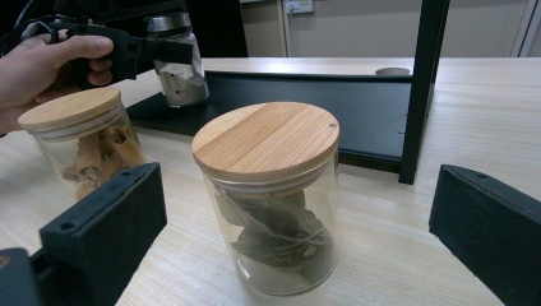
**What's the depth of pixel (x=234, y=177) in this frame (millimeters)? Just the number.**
110

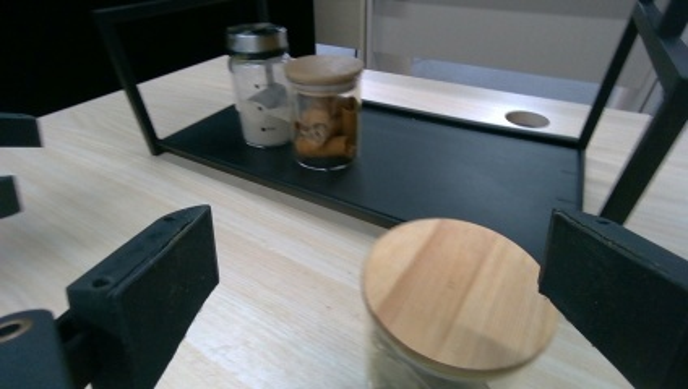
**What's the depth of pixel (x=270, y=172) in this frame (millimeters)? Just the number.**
343

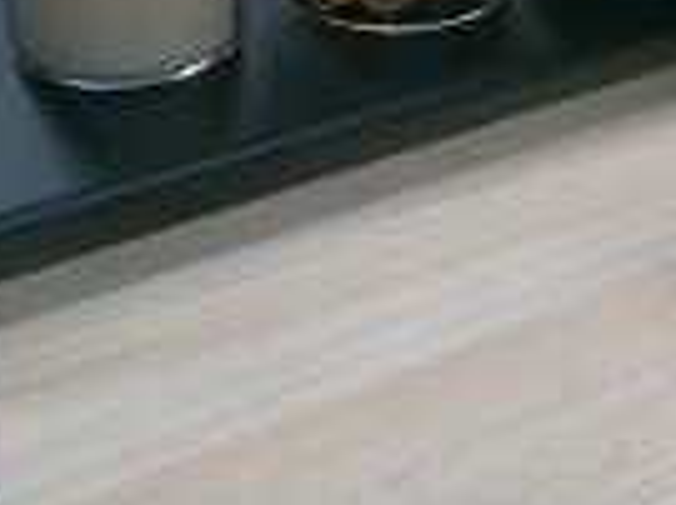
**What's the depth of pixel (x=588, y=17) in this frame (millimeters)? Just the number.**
307

